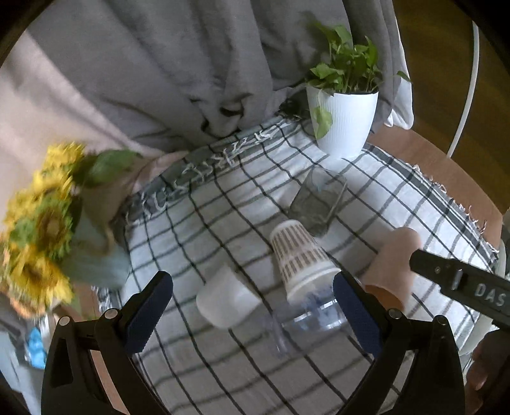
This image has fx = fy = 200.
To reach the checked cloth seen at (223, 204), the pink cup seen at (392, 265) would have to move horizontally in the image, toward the left.
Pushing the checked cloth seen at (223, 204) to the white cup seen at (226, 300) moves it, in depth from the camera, closer
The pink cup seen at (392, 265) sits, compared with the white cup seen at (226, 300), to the right in the photo.
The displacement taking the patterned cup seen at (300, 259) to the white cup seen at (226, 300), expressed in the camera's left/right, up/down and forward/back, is 8 centimetres to the left, 5 centimetres down and 1 centimetre back.
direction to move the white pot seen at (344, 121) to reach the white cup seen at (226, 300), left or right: left
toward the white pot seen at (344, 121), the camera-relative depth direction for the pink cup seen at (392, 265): farther
